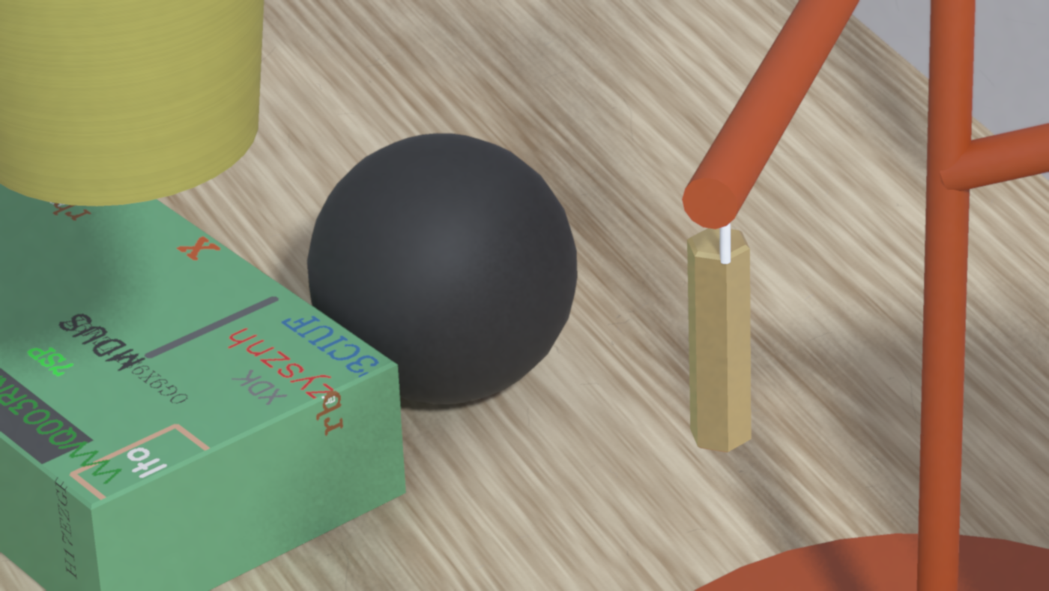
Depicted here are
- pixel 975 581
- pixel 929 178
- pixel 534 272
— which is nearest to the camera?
pixel 929 178

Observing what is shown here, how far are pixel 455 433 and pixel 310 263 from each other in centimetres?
5.5

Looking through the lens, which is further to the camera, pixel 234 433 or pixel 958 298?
pixel 234 433

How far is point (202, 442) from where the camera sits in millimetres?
882

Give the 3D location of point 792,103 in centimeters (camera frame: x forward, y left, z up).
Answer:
(58.9, -4.1, 2.9)

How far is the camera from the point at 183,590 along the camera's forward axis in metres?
0.89

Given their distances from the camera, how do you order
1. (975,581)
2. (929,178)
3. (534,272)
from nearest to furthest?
(929,178)
(975,581)
(534,272)

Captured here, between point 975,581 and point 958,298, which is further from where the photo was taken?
point 975,581

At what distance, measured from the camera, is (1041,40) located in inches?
115.97

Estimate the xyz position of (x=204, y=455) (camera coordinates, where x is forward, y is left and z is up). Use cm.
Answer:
(87.9, 7.3, -3.7)

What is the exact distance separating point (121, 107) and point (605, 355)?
27.6 centimetres

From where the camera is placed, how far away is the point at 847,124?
1067 millimetres

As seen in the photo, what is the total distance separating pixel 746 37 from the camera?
3.642 feet

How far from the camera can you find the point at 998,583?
2.846 ft

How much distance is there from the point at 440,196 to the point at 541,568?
0.09 m

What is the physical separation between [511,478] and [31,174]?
0.23m

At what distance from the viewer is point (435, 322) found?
0.92m

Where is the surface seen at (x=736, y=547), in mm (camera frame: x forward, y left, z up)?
(906, -50, -59)

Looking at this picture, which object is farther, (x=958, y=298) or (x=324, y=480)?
(x=324, y=480)

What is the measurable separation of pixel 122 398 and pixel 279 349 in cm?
4.0

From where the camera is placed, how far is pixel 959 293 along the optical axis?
2.488 feet

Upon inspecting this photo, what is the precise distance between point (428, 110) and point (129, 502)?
0.24 m

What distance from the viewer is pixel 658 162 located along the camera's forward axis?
105.4 centimetres
